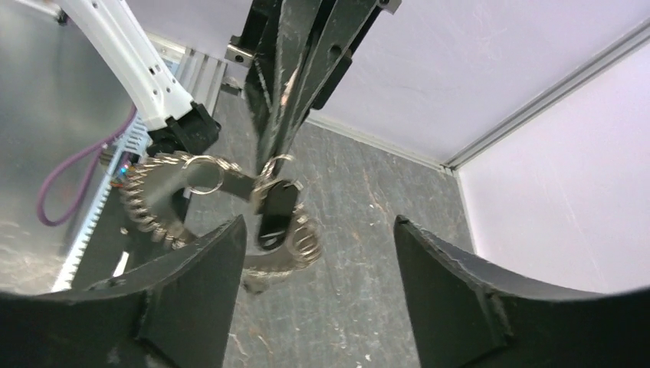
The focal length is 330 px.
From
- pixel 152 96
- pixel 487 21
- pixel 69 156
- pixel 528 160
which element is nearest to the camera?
pixel 152 96

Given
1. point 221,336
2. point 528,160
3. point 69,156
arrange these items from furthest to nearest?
point 528,160, point 69,156, point 221,336

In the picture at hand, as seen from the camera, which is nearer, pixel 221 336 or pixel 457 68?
pixel 221 336

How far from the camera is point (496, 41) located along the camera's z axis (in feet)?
2.271

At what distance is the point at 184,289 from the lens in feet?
0.281

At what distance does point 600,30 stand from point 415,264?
835 mm

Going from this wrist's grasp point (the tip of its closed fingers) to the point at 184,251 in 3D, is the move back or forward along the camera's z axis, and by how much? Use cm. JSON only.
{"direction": "back", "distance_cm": 4.8}

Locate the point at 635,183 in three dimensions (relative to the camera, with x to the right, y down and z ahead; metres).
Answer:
(0.589, -0.003, 0.620)

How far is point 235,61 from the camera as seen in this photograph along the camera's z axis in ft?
0.756

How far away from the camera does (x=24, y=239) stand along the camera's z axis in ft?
1.404

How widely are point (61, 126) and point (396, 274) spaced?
2.160ft

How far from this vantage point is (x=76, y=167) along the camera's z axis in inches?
19.65

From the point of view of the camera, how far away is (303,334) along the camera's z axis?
544 millimetres

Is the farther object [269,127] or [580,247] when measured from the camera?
[580,247]

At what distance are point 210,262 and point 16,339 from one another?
0.203 ft

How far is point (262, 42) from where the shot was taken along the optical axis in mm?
207

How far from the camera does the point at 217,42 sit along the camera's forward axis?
71.1cm

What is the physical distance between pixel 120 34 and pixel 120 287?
1.397 feet

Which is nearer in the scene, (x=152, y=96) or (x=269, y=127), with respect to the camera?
(x=269, y=127)

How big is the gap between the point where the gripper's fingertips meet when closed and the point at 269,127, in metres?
0.068

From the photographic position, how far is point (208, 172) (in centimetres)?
19.3

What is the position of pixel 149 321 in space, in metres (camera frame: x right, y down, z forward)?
(-0.037, 0.029, 0.069)

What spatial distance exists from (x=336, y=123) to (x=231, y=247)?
30.49 inches

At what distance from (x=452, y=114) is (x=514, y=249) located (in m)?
0.370

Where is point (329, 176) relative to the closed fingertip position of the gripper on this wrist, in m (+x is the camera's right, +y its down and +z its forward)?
(0.015, -0.035, 0.592)

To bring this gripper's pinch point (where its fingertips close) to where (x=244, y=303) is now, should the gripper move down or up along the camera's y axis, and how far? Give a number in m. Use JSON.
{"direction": "down", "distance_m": 0.171}

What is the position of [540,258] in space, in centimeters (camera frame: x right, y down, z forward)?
(48.5, 16.5, 73.6)
